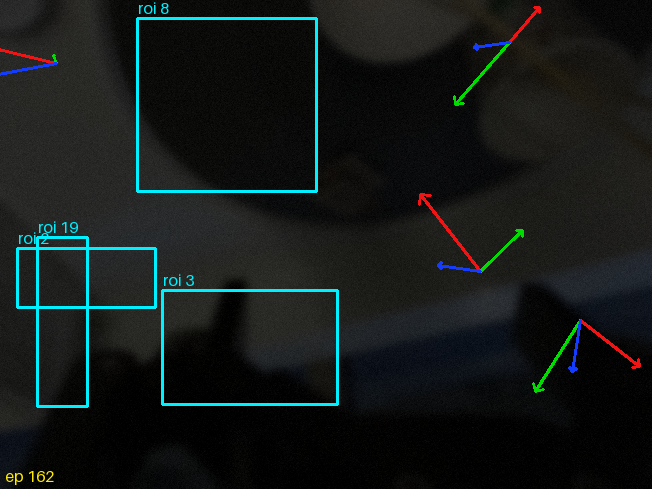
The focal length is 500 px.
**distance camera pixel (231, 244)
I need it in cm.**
61.7

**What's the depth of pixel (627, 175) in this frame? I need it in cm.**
58.8

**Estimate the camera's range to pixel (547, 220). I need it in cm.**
59.4

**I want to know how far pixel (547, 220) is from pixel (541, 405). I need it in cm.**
61.6

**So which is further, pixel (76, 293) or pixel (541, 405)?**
pixel (541, 405)

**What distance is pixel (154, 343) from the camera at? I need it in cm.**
69.5

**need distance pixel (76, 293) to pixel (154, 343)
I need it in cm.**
12.8

